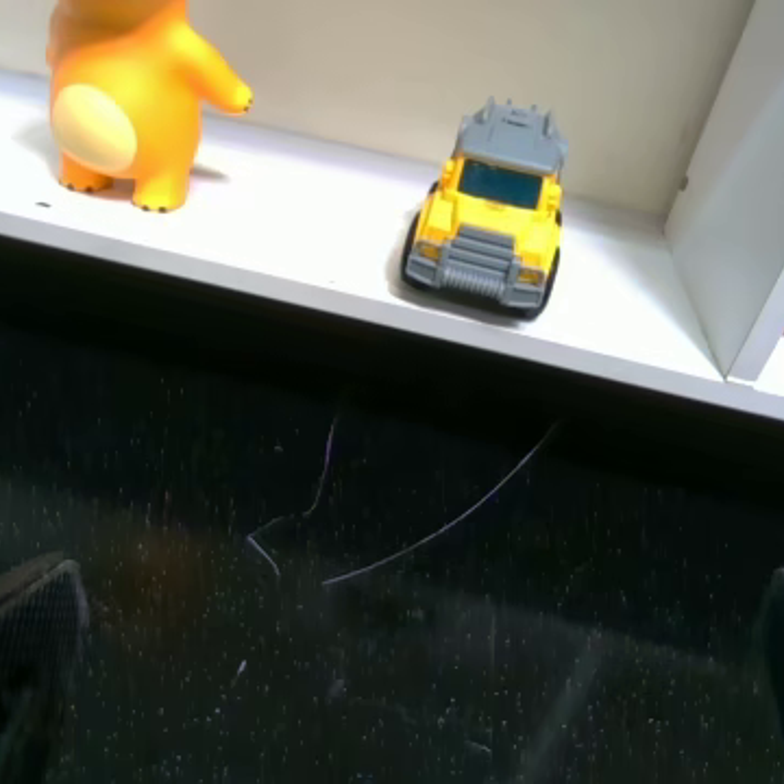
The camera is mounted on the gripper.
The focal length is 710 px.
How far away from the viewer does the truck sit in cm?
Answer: About 27.7 cm.
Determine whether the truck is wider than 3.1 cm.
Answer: Yes
